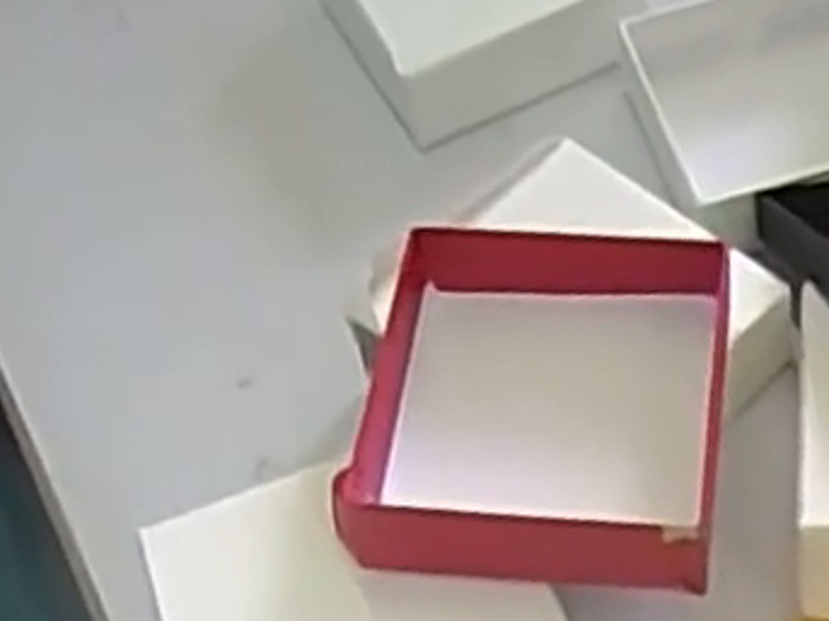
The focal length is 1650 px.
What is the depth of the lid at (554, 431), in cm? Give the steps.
Edges: (333, 484), (717, 484)
Actual size ≈ 9.8 cm
Apparent size = 717 - 333 = 384 px
Depth = focal length × actual size / apparent size = 1650 × 9.8 / 384 = 42.1 cm
